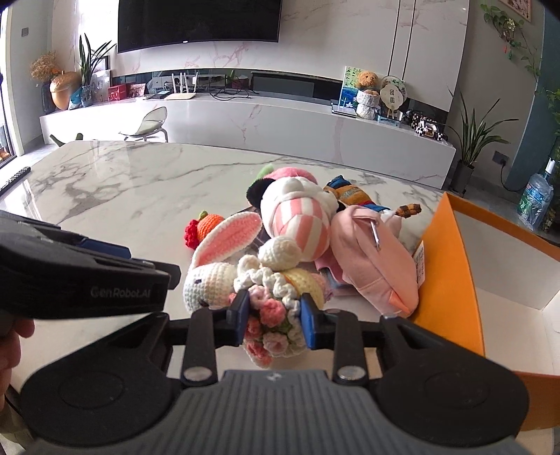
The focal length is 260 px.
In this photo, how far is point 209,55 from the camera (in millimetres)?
1417

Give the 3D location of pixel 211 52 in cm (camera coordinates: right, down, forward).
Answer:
(-42.6, -121.6, 140.0)

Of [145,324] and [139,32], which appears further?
[139,32]

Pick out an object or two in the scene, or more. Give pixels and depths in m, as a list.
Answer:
- orange container (452, 266): 0.181 m
- crocheted rabbit (214, 280): 0.155 m
- pale pink pouch (371, 266): 0.224 m

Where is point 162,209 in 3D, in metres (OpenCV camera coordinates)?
(-0.167, -0.039, 0.363)

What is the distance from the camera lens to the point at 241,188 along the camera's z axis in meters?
0.427

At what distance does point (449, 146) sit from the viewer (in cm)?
128.0

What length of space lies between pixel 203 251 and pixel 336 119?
1379 mm

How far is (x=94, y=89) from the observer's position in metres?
1.540

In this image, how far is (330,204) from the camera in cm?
25.1

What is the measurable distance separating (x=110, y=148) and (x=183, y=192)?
0.335 m

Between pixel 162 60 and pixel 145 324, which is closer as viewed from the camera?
pixel 145 324

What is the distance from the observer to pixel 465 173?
1.351m

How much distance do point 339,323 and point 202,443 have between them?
61 millimetres

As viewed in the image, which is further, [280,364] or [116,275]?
[280,364]

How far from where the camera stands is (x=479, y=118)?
1310 millimetres

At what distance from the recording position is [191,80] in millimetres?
1484

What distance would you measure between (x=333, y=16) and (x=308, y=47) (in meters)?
0.269
